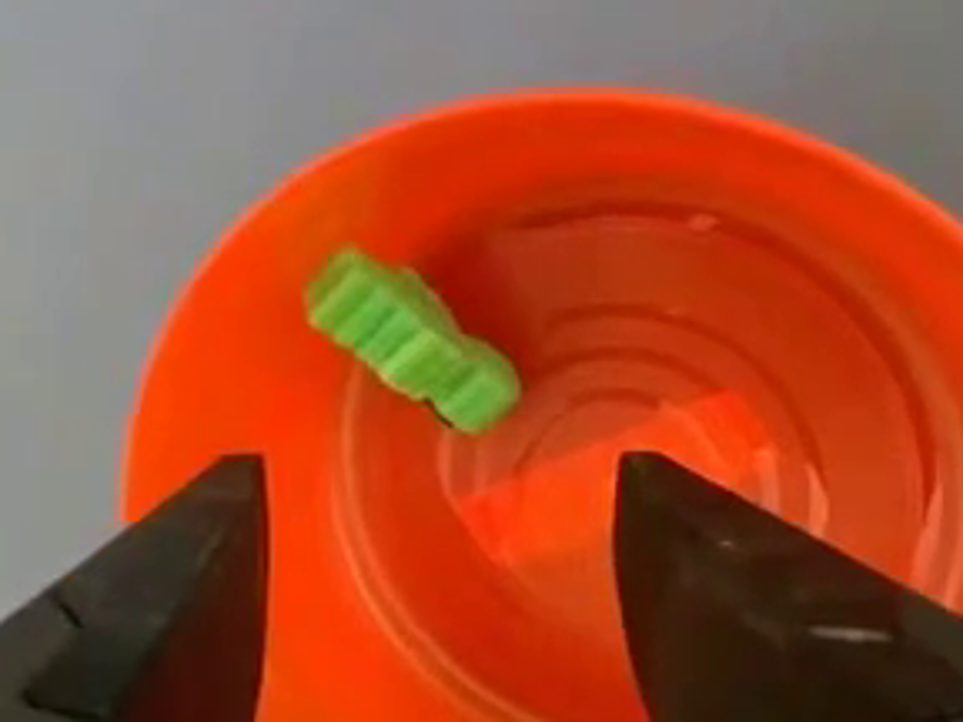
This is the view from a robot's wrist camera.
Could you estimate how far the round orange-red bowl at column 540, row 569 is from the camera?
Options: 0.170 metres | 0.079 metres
0.170 metres
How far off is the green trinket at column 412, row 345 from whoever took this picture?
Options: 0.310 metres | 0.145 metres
0.145 metres
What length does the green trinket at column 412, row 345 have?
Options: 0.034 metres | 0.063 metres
0.034 metres
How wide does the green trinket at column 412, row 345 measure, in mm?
14 millimetres.
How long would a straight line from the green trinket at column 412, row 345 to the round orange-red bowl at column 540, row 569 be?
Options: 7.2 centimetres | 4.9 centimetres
4.9 centimetres
